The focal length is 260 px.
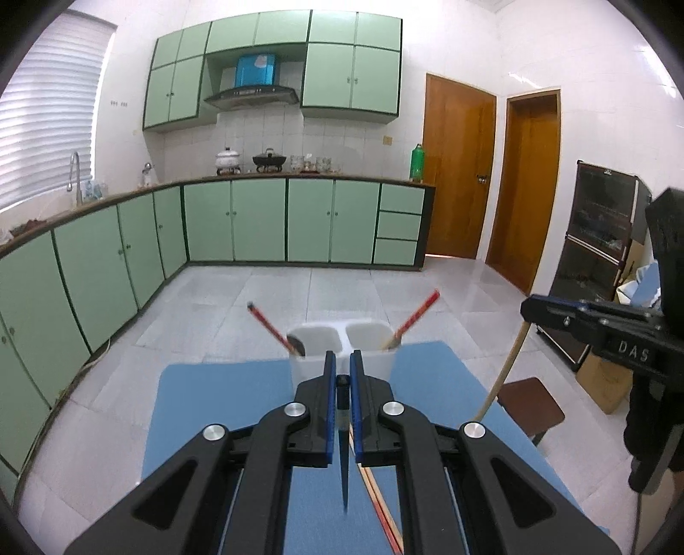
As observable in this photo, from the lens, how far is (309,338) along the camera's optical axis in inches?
14.51

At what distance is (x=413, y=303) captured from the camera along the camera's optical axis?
1.756 m

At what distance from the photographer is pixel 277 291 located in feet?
5.850

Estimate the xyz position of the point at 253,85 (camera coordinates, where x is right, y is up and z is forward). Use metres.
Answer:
(-0.695, 1.627, 1.514)

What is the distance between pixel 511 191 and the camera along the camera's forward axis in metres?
2.281

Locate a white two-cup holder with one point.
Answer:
(342, 349)

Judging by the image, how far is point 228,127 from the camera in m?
2.021

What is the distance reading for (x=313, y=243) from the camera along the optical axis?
83.28 inches

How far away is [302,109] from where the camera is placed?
1.748m

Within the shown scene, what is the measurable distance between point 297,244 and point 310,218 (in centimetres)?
24.6

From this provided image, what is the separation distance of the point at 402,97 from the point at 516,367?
2.477 m

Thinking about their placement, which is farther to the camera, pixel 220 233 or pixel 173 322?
pixel 220 233

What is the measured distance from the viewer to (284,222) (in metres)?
2.015

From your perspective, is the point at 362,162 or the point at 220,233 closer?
the point at 220,233

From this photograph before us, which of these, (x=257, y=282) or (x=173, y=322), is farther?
(x=257, y=282)

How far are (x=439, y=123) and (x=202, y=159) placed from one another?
7.948ft

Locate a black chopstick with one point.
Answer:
(344, 465)

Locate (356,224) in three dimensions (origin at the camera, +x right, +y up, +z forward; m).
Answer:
(0.120, 0.526, 2.058)

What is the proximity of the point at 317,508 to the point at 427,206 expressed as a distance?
2150mm

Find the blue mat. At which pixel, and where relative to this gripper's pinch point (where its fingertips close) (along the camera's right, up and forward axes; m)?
(222, 409), offset (-0.187, -0.153, 0.220)
